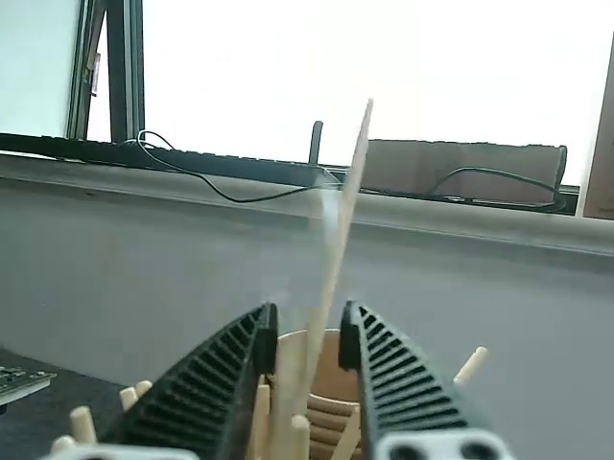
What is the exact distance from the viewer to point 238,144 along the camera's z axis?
683 mm

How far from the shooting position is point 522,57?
0.555 metres

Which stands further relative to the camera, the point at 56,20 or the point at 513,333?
the point at 56,20

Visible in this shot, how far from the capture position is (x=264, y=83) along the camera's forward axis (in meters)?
0.669

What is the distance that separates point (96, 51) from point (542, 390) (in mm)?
821

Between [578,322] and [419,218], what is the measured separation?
191 millimetres

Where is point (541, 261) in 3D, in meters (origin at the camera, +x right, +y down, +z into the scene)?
(0.230, 0.032, 0.452)

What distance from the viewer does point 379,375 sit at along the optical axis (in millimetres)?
97

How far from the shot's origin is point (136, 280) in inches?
24.12

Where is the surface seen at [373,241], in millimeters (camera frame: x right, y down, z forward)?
(62, 12, 509)

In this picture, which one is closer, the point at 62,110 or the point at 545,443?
the point at 545,443

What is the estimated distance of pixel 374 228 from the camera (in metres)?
0.507

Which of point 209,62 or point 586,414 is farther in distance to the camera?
point 209,62

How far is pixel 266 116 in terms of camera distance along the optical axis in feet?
2.190

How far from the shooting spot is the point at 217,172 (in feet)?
1.870

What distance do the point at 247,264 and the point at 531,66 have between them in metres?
0.440

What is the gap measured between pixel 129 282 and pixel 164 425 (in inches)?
23.21

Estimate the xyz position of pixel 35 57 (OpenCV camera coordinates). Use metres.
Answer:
(-0.455, -0.276, 0.688)

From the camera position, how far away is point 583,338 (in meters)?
0.445

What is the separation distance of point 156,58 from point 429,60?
1.486 ft

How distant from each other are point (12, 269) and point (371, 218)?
22.65 inches
